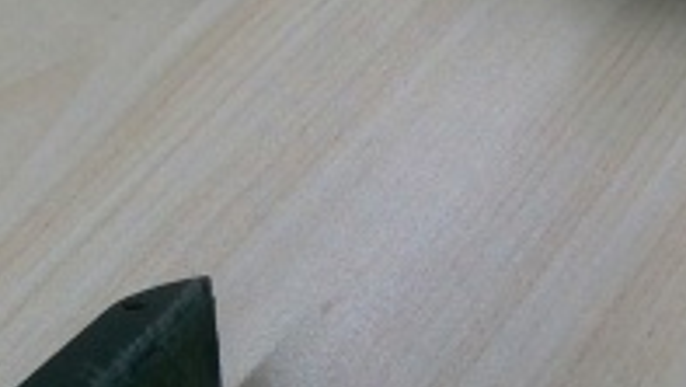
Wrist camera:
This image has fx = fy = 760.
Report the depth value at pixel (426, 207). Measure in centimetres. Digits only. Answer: 12.0
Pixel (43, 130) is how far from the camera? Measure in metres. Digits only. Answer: 0.138
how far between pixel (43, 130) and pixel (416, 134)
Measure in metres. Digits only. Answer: 0.063
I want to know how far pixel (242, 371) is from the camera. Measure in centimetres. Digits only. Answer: 10.9
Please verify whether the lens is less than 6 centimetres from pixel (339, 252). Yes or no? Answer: No
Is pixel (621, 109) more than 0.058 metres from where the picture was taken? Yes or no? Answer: Yes
